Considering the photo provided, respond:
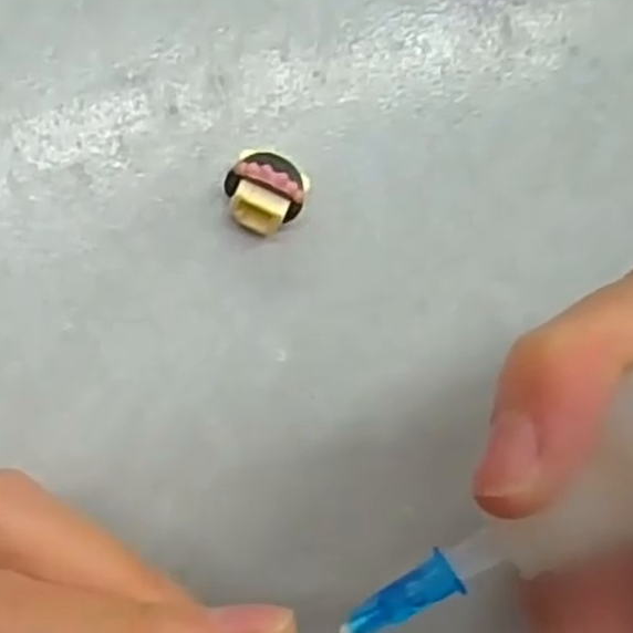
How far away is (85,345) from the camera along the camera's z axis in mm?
183

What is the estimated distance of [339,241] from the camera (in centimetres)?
19.4

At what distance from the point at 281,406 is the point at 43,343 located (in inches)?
2.05

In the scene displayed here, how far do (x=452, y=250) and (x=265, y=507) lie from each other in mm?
69

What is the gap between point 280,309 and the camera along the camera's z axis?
7.55 inches

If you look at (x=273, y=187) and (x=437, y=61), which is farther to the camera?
(x=437, y=61)

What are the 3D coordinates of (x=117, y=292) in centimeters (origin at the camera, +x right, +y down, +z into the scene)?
(-4.2, -0.5, 18.5)

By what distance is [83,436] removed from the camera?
0.597 feet

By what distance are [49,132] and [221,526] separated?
90mm

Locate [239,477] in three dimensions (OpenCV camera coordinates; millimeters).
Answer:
(-17, 35, 188)

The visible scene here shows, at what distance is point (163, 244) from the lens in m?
0.187

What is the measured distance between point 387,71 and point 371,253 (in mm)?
39

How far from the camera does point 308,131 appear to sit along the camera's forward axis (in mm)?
194

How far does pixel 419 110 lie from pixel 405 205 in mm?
21

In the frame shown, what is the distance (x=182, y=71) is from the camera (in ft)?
0.617

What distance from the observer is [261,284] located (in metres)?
0.191

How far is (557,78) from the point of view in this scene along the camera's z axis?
20.5 cm

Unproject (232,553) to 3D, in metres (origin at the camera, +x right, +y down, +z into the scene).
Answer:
(-0.018, 0.051, 0.188)

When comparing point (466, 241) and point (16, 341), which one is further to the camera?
point (466, 241)

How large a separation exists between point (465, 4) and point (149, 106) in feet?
0.236
